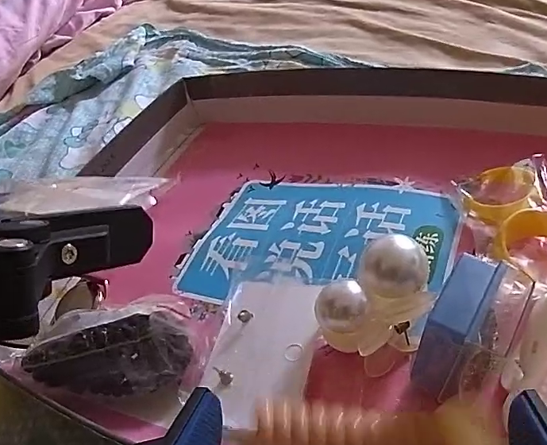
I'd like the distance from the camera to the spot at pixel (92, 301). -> 22.7 cm
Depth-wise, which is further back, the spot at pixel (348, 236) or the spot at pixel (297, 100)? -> the spot at pixel (297, 100)
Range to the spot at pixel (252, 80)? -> 30.8 cm
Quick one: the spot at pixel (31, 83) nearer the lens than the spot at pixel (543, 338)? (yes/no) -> no
